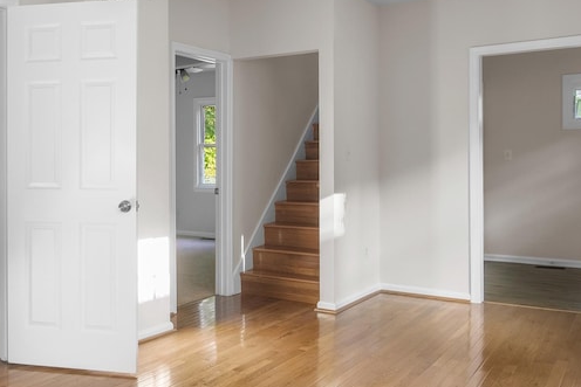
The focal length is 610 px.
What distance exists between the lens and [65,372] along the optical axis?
11.2ft

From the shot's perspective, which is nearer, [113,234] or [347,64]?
[113,234]

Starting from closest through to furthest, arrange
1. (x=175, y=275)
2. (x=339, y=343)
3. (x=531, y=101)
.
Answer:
(x=339, y=343), (x=175, y=275), (x=531, y=101)

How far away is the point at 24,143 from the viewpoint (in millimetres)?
3444

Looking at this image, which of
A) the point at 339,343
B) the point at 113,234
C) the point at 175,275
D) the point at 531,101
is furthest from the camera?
the point at 531,101

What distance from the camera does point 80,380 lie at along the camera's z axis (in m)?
3.29

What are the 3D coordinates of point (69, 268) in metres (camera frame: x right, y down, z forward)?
(-1.25, 0.42, 3.42)

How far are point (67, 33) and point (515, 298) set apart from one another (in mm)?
4192

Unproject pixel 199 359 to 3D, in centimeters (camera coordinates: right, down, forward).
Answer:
(-55, 100, 368)

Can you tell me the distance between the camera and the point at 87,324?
11.2ft

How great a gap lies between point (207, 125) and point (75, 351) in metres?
6.74

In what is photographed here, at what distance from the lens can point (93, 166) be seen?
3.38 metres

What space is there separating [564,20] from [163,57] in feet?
10.2

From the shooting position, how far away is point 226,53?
529 centimetres

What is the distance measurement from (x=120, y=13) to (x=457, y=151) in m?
3.14

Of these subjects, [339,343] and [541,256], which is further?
[541,256]

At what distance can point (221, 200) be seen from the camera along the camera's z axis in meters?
5.35

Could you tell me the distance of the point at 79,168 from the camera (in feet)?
11.1

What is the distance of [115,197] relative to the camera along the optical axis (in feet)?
11.0

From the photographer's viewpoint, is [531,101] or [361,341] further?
[531,101]

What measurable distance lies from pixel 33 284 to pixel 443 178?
3.44 m

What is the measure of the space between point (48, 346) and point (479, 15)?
4.15m

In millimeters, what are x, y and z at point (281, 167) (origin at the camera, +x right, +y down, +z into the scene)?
(-88, -253, 6007)
